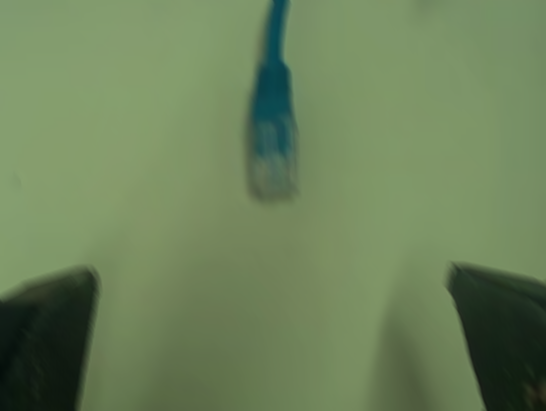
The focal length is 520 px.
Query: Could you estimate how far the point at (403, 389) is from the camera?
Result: 4.5 in
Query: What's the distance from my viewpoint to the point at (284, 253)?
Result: 5.1 in
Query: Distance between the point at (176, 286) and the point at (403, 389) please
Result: 2.2 in
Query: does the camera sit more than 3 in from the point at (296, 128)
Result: yes
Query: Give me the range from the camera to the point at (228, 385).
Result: 4.3 in
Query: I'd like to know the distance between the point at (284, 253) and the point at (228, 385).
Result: 1.4 in
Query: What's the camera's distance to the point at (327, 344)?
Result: 4.7 in
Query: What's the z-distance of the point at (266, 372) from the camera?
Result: 4.4 in
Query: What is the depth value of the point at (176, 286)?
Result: 4.7 in
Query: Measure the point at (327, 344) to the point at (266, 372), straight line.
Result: 0.6 in
